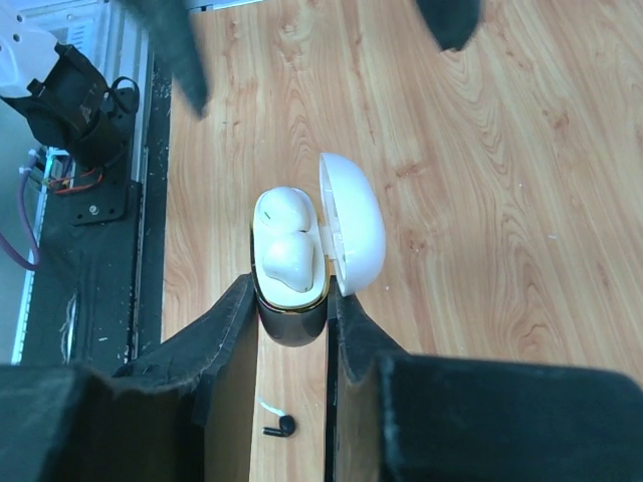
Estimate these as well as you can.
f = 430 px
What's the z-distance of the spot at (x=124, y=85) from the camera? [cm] The spot at (x=124, y=85) sits about 58.5 centimetres away.
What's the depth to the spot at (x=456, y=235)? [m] About 0.452 metres from the camera.
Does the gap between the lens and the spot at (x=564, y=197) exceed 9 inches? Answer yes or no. yes
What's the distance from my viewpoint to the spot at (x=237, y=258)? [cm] It's roughly 46.6 centimetres from the lens.
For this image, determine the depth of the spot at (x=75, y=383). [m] Depth: 0.039 metres.
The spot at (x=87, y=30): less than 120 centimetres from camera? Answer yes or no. yes
